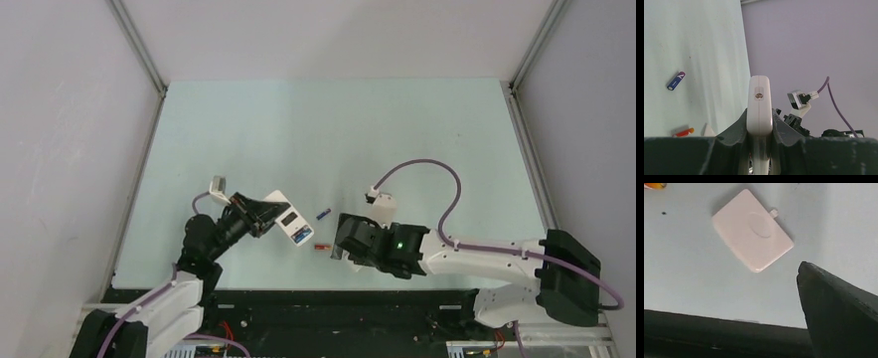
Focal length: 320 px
Q1. What depth does the camera see the small white rounded cover plate at (752, 229) at (mm)?
A1. 213 mm

Q2. How far is the dark ledge at (704, 323) from where the picture was taken (mm)?
A2. 266 mm

Q3. I'd like to know which is nearer the camera: the point at (845, 305) or the point at (657, 244).
A3. the point at (845, 305)

Q4. How far off is the point at (721, 230) from whoever took this picture (mm)?
A4. 217 mm

